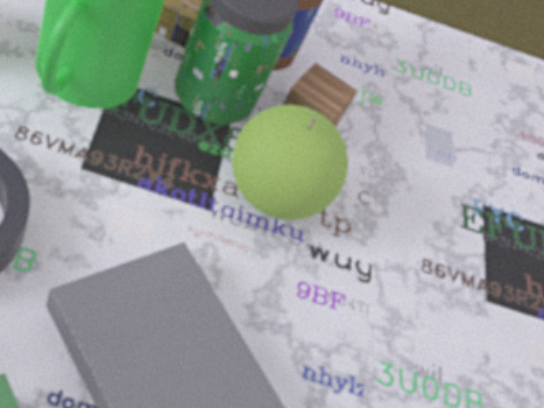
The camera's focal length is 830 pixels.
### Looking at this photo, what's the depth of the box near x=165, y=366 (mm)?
Depth: 470mm.

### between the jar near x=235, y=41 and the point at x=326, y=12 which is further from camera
The farther one is the point at x=326, y=12.

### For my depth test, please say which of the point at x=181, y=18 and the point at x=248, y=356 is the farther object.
The point at x=181, y=18 sits farther back.

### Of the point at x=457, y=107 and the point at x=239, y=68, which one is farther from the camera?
I'd go with the point at x=457, y=107.

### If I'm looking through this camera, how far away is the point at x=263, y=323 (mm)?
About 535mm from the camera.

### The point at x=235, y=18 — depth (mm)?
The depth is 543mm.

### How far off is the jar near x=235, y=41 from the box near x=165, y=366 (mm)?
Approximately 219mm.

